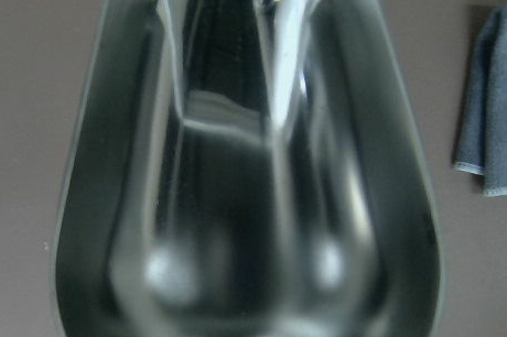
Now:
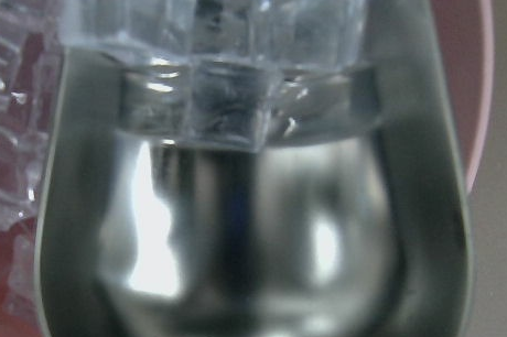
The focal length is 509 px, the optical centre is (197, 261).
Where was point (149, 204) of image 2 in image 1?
out of view
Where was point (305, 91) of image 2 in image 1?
out of view
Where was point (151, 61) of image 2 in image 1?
out of view
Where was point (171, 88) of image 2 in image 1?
out of view
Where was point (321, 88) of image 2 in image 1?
out of view
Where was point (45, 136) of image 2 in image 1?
out of view
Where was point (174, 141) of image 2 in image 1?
out of view
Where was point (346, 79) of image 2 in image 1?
out of view
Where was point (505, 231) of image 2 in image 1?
out of view
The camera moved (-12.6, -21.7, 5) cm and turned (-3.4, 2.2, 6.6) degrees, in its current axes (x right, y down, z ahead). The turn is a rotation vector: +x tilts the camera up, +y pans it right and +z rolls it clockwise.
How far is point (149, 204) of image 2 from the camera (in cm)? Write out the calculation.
Match in image 1: out of view, so can't triangulate
Depth by eye: about 14.3 cm
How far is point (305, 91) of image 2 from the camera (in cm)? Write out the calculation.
Match in image 1: out of view, so can't triangulate
Depth by eye: about 13.9 cm
